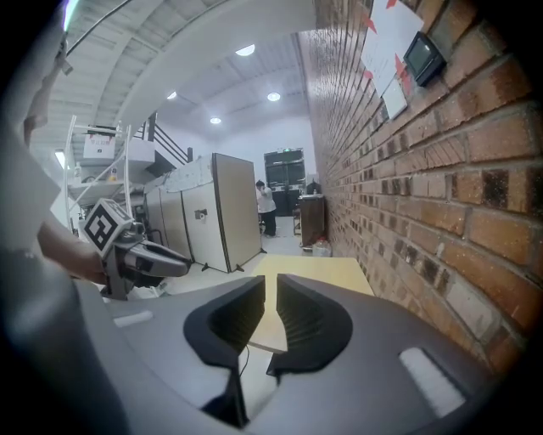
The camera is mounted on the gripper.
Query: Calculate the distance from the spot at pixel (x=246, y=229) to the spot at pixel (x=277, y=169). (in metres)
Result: 4.46 metres
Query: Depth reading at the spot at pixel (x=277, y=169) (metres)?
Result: 5.95 metres
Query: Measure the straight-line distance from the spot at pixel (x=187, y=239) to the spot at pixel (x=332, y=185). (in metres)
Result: 2.58 metres
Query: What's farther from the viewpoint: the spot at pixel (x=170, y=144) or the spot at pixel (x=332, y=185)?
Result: the spot at pixel (x=170, y=144)
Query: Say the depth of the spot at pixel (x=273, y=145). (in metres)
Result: 5.67 metres
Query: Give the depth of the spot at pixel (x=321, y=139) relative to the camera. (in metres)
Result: 2.07 metres
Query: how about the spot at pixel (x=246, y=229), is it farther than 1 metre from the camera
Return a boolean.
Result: true
